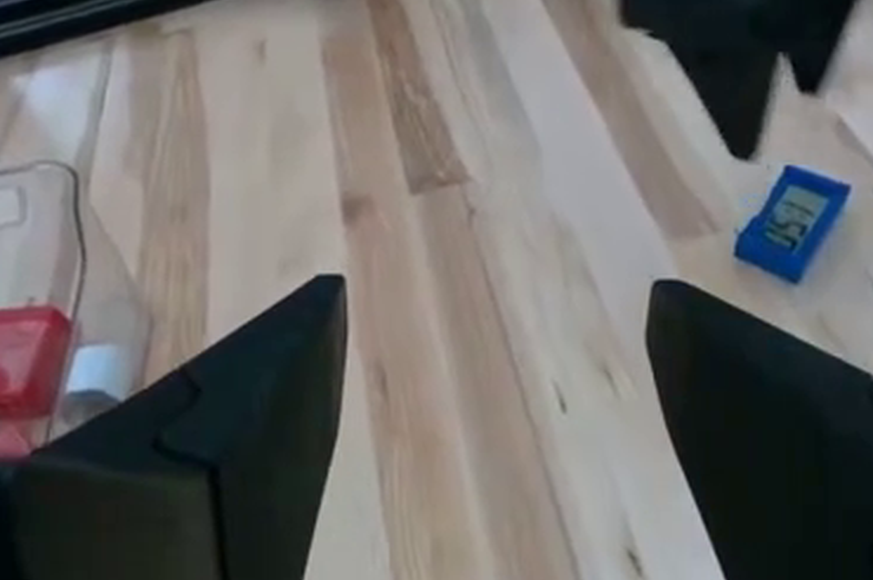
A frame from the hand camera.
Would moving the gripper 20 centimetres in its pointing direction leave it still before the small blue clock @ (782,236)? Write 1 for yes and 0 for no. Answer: 1
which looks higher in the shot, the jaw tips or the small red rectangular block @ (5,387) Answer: The jaw tips are higher in the shot.
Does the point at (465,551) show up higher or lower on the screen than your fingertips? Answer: In the image, the point at (465,551) appears lower than the fingertips.
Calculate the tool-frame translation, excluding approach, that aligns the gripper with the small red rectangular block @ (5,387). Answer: Move 23.4 centimetres to the left and 18.7 centimetres down.
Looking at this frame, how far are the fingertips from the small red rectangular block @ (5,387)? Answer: Close to 38.4 centimetres.
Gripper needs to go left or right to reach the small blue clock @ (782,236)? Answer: I'd say right.
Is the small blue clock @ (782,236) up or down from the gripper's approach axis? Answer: For pointing at the small blue clock @ (782,236), the required vertical shift in the gripper's own frame is down.
